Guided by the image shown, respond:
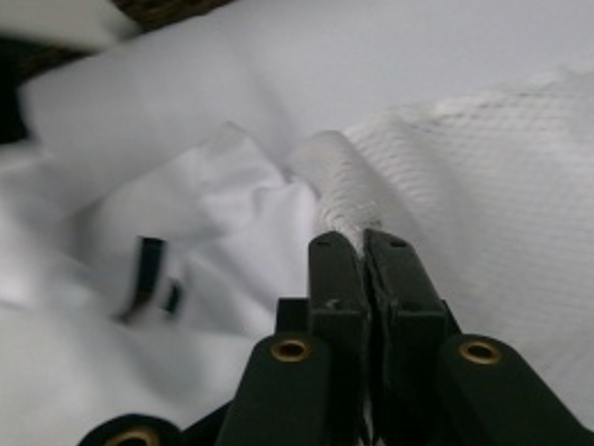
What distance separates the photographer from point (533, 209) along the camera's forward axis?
22.5 centimetres

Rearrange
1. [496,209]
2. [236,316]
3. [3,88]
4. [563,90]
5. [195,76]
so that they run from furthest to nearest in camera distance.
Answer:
[195,76], [563,90], [496,209], [236,316], [3,88]

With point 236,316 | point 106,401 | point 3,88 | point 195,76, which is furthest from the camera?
point 195,76

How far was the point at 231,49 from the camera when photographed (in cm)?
31.6

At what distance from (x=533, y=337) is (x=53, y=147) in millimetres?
273

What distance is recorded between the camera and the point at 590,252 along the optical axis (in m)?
0.210

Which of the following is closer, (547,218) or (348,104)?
(547,218)

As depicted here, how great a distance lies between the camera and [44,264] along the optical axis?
21.0 cm

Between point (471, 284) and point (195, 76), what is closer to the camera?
point (471, 284)

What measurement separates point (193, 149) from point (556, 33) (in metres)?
0.215

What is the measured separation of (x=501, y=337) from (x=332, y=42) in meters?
0.200

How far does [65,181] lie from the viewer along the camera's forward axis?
0.279 metres

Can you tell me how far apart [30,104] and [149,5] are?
0.322 ft

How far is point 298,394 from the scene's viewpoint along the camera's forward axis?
0.201 ft

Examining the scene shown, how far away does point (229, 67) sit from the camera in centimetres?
30.8

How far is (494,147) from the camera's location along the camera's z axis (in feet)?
0.806

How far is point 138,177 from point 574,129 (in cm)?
22.7

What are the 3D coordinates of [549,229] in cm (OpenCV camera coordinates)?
(11.2, 0.3, 21.8)

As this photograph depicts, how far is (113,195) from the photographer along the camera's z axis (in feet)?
0.839

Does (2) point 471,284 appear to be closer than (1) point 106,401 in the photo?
No

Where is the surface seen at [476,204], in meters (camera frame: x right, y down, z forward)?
(0.084, -0.008, 0.230)

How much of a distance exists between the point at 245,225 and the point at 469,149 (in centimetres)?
11.8

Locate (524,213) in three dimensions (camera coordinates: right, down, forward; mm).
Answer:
(104, -4, 224)
